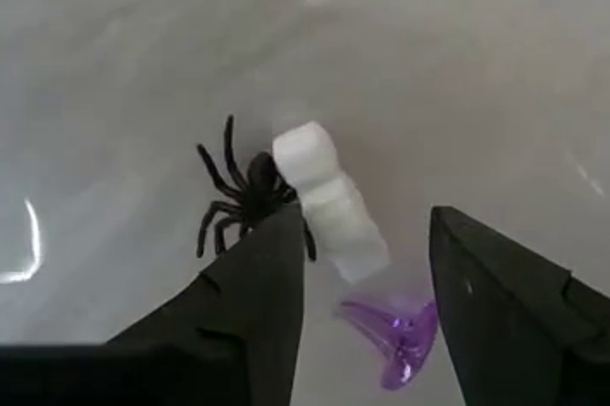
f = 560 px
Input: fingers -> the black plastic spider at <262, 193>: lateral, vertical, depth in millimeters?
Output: Left by 22 mm / up by 2 mm / forward by 12 mm
